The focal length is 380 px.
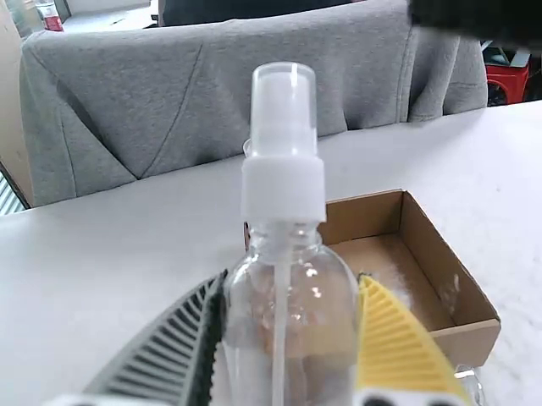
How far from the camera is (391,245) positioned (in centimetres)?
40.8

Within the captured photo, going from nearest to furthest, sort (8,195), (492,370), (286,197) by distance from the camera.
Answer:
(286,197) → (492,370) → (8,195)

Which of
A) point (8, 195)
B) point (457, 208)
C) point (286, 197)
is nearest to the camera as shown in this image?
point (286, 197)

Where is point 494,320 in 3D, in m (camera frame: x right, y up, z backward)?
(0.155, -0.081, -0.266)

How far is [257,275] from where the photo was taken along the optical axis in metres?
0.102

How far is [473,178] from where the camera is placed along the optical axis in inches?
19.37

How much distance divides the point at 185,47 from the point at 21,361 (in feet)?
1.213

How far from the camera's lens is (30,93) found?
47.0 centimetres

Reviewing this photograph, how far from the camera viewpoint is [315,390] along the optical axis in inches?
3.85

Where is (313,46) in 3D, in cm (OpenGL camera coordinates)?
(5.4, 20.5, -49.9)

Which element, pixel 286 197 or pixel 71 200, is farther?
pixel 71 200

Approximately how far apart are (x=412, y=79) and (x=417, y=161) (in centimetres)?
13.9

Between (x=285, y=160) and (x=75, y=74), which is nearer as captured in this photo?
(x=285, y=160)

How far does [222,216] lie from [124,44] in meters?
0.233

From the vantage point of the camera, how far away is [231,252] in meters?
0.421

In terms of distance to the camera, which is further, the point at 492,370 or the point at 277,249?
the point at 492,370

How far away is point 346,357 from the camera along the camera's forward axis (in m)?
0.099

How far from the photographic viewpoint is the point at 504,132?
1.854 feet

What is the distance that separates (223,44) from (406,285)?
0.344 metres

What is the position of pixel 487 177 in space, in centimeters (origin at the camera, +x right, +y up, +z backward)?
(27.4, 3.4, -48.9)

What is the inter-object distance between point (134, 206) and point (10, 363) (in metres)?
0.225

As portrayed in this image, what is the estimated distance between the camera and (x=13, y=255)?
46.8 centimetres

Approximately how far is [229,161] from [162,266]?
21.6 centimetres
